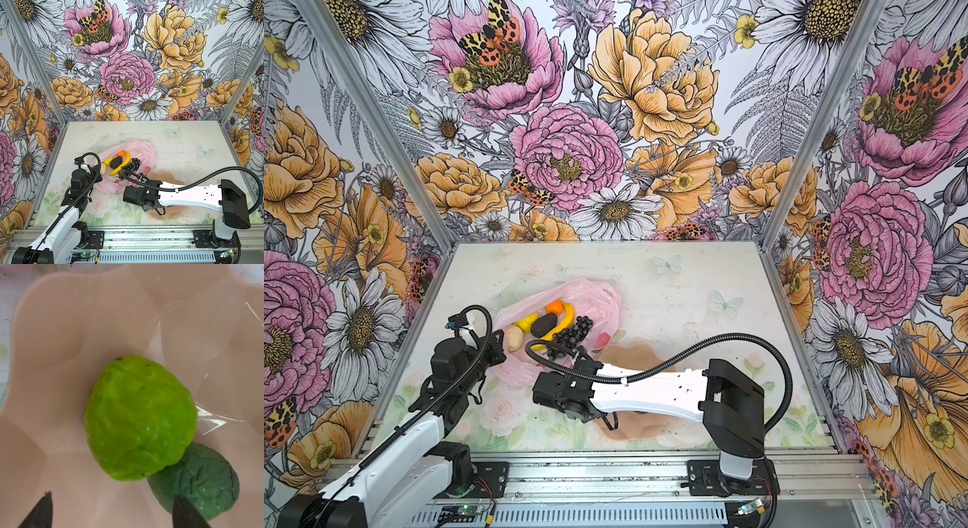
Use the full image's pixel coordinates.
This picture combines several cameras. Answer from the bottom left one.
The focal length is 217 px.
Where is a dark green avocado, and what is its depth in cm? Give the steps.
Location: (205, 481)
Endpoints: (166, 510), (228, 461)
Size in pixels = sqrt((228 - 166)^2 + (510 - 461)^2) = 79 px
True size ≈ 5.6 cm
Distance from the camera = focal length * true size / size in pixels = 217 * 5.6 / 79 = 15.4 cm
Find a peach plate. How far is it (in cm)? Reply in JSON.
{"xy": [78, 320], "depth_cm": 12.6}
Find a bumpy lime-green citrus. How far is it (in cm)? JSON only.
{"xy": [139, 419], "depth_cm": 12.3}
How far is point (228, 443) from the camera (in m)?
0.204
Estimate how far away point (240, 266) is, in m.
0.210
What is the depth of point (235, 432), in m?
0.204
